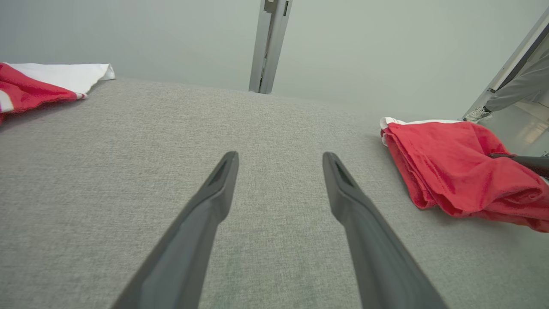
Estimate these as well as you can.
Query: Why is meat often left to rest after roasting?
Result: Resting helps the meat hold on to its juices when it is cut.
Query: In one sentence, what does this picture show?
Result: A gripper's two dark fingers reach over a grey fabric-like surface, with red and white cloth lying at the left and right edges.
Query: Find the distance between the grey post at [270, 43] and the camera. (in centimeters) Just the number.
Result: 59.8
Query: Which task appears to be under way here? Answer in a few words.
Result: Handling or folding cloth items
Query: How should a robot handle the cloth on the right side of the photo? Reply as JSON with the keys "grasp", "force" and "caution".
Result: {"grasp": "pinch a folded edge between the fingertips", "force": "light but firm enough that the fabric doesn't slip", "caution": "lift slowly so the folds don't come undone, and avoid the dark object touching it"}
